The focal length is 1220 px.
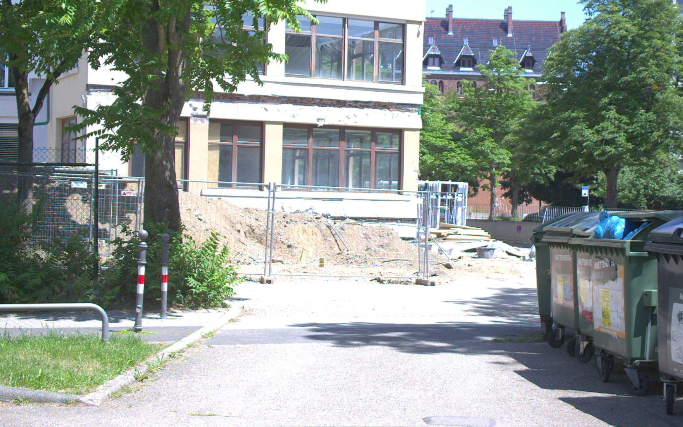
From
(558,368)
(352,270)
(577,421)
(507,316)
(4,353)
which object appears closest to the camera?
(577,421)

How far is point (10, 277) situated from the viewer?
1512cm

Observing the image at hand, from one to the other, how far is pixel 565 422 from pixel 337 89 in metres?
37.7

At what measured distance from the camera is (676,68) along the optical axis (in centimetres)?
5557

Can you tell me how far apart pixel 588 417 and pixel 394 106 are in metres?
38.7

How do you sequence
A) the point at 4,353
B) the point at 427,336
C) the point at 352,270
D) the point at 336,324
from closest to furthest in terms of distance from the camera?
the point at 4,353
the point at 427,336
the point at 336,324
the point at 352,270

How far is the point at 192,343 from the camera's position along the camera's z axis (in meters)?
13.1

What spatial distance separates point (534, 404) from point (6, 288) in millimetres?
7624

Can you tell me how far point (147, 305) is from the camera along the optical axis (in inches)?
630

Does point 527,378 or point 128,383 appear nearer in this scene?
point 128,383

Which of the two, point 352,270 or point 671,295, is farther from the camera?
point 352,270

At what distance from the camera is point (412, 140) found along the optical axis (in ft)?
157

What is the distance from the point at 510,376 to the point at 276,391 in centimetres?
255

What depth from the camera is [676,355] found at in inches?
331

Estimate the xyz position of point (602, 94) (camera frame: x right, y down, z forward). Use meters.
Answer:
(12.09, -5.25, 55.95)

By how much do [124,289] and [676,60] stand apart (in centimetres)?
4475

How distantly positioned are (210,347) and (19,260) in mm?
3692

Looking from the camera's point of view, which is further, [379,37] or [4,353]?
[379,37]

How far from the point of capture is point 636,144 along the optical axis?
177 feet

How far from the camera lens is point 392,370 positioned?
38.1ft

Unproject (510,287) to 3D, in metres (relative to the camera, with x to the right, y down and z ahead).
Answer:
(3.74, 1.70, 26.62)

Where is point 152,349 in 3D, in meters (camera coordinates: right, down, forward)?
(-1.80, 1.34, 11.70)

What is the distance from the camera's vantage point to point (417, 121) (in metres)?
47.5
